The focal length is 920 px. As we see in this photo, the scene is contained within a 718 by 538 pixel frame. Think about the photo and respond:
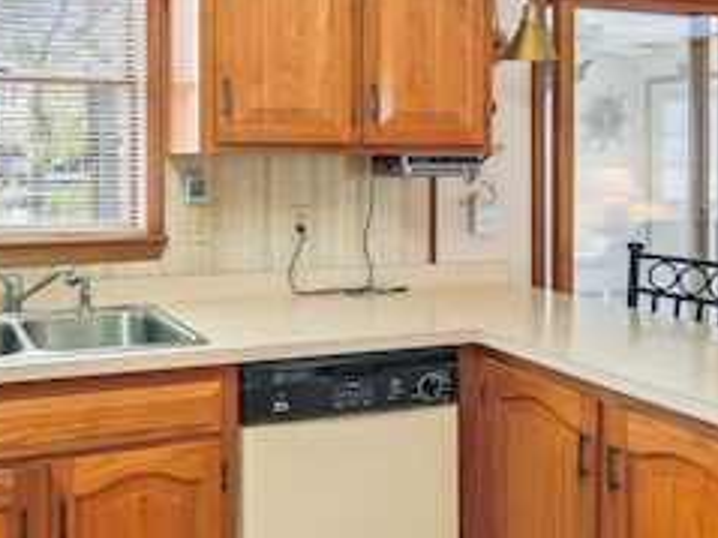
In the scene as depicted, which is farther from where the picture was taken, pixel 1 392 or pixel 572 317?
pixel 572 317

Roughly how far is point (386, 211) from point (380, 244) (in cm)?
11

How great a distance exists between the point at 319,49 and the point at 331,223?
651mm

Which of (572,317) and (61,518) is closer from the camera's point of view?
(61,518)

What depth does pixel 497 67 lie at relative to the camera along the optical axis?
338 centimetres

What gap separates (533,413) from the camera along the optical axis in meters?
2.39

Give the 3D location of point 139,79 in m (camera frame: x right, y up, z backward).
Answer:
(-0.67, 0.58, -2.69)

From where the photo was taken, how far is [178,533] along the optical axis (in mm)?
2181

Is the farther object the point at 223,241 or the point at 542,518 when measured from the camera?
the point at 223,241

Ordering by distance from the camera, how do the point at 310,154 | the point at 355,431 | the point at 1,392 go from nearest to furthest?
1. the point at 1,392
2. the point at 355,431
3. the point at 310,154

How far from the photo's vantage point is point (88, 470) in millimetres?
2034

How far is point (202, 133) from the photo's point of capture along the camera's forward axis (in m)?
2.49

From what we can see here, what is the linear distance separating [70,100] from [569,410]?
1593 millimetres

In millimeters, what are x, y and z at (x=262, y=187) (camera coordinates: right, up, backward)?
(-316, 262, -2907)

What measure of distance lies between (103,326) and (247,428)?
0.58 m

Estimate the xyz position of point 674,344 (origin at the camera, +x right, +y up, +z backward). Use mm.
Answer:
(720, -164, -2363)

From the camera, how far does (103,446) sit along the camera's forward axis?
6.72ft

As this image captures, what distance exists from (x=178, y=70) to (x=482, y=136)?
96cm

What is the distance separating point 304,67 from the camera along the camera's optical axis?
260 cm

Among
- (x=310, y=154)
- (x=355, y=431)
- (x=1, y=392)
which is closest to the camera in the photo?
(x=1, y=392)

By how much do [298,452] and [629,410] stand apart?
2.45ft

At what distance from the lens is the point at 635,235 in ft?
12.6

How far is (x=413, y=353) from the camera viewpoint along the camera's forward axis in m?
2.45
